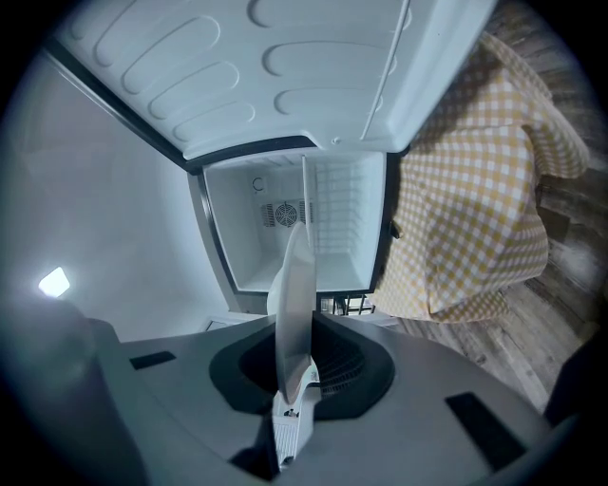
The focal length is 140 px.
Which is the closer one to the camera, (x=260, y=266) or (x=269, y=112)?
(x=269, y=112)

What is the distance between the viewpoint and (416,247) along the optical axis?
0.25 meters

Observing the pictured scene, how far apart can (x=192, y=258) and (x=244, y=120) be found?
1909 millimetres

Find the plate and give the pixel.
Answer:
(294, 293)

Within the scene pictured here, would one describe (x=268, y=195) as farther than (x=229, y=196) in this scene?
Yes

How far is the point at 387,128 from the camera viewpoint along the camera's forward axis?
162 millimetres

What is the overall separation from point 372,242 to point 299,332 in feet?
1.10

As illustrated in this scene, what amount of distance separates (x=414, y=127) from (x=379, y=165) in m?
0.16

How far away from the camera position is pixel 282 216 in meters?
0.53

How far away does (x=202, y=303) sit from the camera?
179.2 centimetres

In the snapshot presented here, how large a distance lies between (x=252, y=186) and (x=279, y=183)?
4.10 inches

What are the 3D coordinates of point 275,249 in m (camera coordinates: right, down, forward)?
(-0.117, 0.024, 0.601)

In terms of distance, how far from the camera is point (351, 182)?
0.47m

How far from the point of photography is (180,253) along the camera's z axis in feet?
5.02

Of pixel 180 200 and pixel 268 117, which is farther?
pixel 180 200

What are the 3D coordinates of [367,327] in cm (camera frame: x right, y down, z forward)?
(3.8, 5.1, 7.5)

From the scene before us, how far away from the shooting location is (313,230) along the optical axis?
1.830ft

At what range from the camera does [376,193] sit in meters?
0.31
